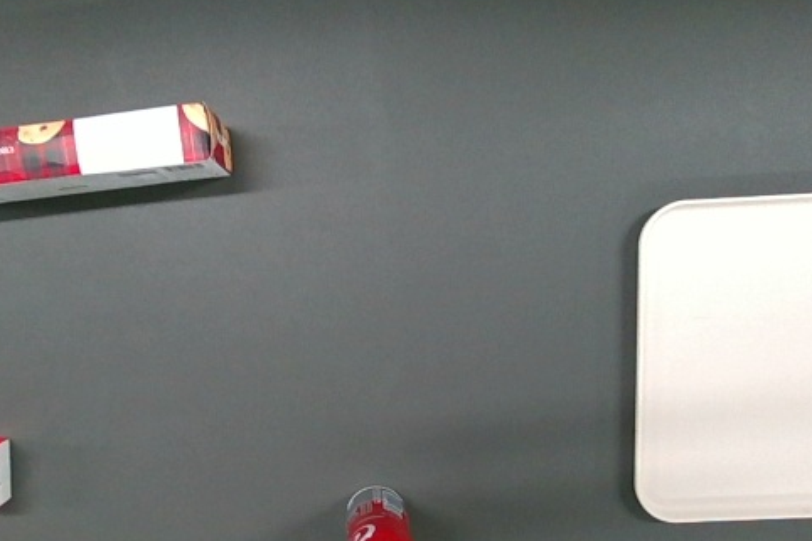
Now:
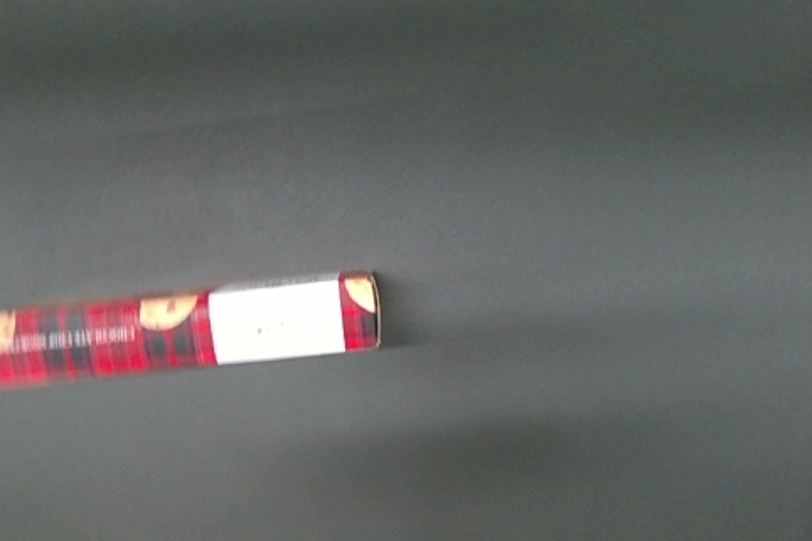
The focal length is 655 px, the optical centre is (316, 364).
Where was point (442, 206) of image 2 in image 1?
[283, 72]
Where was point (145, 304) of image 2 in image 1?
[22, 127]
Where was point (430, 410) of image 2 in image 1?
[279, 247]
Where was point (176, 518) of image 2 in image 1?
[66, 348]
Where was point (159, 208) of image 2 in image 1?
[49, 75]
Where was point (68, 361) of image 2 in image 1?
out of view
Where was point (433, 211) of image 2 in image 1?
[276, 77]
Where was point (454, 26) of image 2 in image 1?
out of view
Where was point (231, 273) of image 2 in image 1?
hidden
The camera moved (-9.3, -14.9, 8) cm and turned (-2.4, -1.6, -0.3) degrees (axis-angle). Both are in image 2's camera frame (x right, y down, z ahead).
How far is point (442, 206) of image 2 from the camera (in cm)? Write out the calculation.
In image 1: (283, 72)
Lens distortion: small
Without the rotation = (283, 72) rotated by (2.4, 1.6, 0.3) degrees = (302, 39)
Shift in y = 39 - 206 = -167 px
Pixels from centre = 39 - 364 = -325 px
Depth = (focal length × move down - pixels from centre × move ahead) / shift = (655 × (-14.9) - (-325) × 8) / (-167) = (-9759.5 - (-2600)) / (-167) = -7159.5 / (-167) = 42.9 cm
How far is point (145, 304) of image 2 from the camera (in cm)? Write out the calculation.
In image 1: (22, 127)
Lens distortion: small
Without the rotation = (22, 127) rotated by (2.4, 1.6, 0.3) degrees = (40, 97)
Shift in y = 97 - 304 = -207 px
Pixels from centre = 97 - 364 = -267 px
Depth = (focal length × move down - pixels from centre × move ahead) / shift = (655 × (-14.9) - (-267) × 8) / (-207) = (-9759.5 - (-2136)) / (-207) = -7623.5 / (-207) = 36.8 cm
